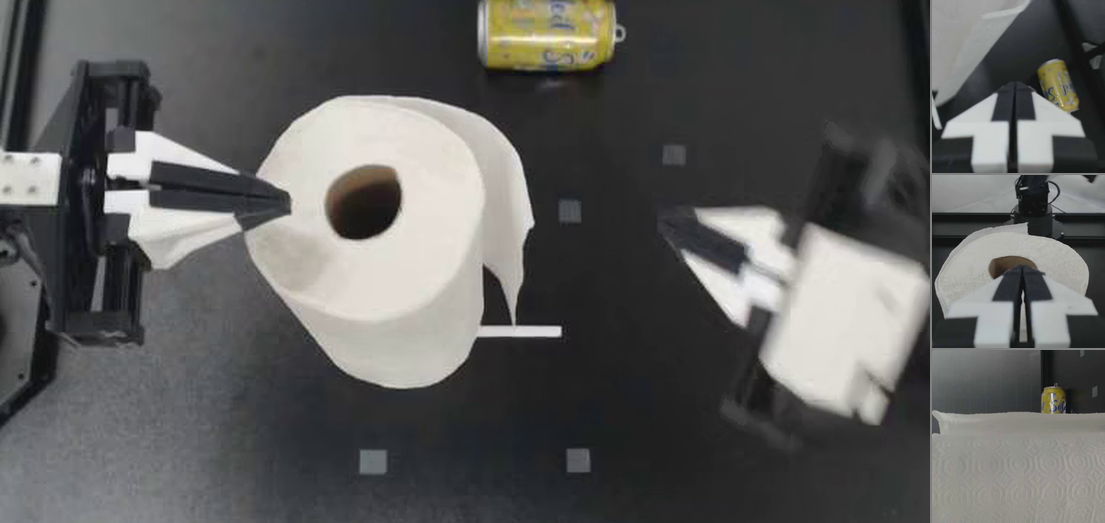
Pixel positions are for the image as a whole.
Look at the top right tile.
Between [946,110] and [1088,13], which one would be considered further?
[1088,13]

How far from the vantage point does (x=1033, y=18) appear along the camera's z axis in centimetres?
59.9

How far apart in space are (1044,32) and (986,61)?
19.5cm

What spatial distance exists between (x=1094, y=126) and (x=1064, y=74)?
16.8 centimetres

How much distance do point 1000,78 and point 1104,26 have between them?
30.2cm

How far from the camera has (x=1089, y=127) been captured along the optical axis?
0.562 m

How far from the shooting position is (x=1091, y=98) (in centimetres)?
59.8

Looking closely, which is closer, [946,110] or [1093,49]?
[946,110]

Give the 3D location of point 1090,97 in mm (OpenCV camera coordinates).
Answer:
(185, 28, 598)

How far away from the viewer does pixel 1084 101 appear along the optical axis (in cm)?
58.5

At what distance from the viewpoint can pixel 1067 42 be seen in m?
0.627

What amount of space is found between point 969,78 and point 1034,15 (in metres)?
0.263

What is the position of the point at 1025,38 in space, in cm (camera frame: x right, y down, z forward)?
(1.6, -11.8, 56.5)

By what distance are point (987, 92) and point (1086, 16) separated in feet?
1.165

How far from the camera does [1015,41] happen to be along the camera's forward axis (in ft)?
1.801

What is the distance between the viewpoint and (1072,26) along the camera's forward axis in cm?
64.2

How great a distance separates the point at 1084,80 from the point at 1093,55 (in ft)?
0.240

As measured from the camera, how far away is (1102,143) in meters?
0.565

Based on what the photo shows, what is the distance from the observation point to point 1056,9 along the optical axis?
2.126 ft

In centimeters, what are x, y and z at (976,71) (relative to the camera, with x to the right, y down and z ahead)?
(-8.7, -3.2, 47.5)
